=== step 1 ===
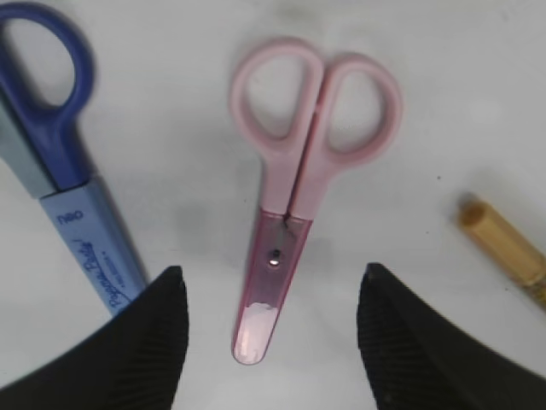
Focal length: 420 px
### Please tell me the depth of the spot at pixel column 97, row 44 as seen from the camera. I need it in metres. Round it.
0.12 metres

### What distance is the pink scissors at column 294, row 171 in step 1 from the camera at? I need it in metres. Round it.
0.13 metres

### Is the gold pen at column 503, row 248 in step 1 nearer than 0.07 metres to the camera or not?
No

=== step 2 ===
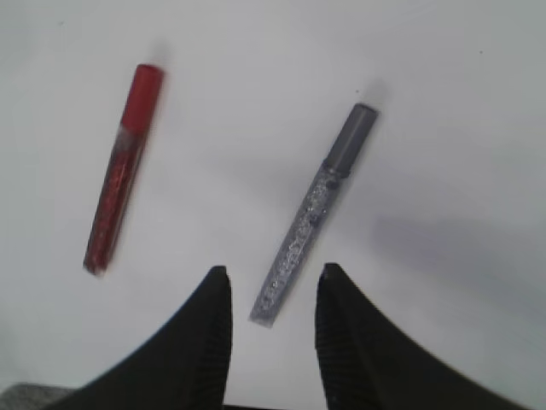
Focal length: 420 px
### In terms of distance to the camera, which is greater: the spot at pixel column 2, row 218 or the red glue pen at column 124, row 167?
The spot at pixel column 2, row 218

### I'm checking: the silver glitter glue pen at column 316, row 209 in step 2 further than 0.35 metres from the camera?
No

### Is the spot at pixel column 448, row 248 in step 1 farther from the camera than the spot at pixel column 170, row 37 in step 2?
No

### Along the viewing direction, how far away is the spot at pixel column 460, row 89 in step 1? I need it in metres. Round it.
0.13 metres

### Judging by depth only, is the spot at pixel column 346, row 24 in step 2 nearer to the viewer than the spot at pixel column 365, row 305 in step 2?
No

